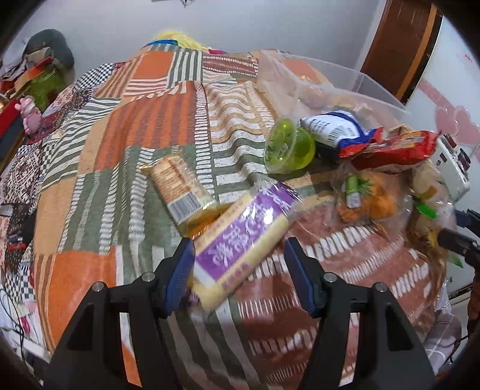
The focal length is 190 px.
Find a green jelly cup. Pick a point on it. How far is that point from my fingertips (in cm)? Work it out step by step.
Where the fingertips would meet: at (240, 242), depth ≈ 13.1 cm
Green jelly cup: at (289, 151), depth ≈ 15.5 cm
Forward = object depth − fingertip depth = 15.5 − 13.1 = 2.4 cm
Right of the fingertips ≈ 4.2 cm
Down from the fingertips ≈ -7.2 cm
Straight-line distance = √(forward² + right² + down²) = √(2.4² + 4.2² + (-7.2)²) = 8.7 cm
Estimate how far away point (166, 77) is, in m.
0.427
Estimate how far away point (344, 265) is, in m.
0.122
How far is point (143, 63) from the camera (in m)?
0.426
